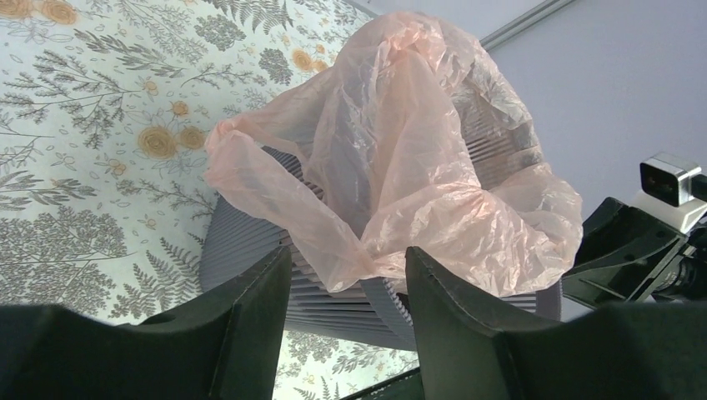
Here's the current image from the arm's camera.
In the direction the gripper is pointing, how far off is the trash bag at pixel (376, 124)? [cm] Round it. Use a full sentence.

In the pointing direction, the distance still to close between the jaws and the trash bag at pixel (376, 124) is 7cm.

Say whether the arm needs to shift left or right to align with the trash bag at pixel (376, 124). Use a full sentence.

With respect to the fingers, the trash bag at pixel (376, 124) is located on the right.

